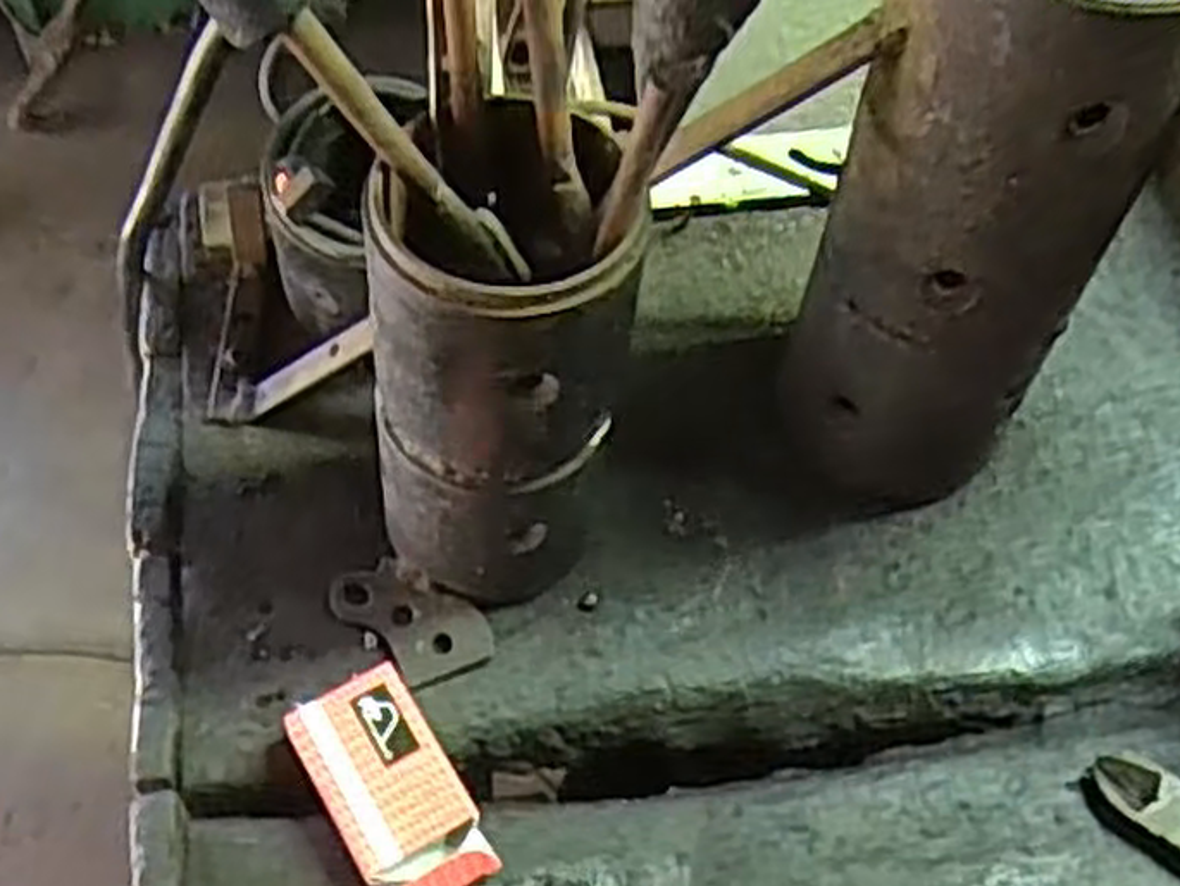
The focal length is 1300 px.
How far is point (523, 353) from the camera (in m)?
0.392
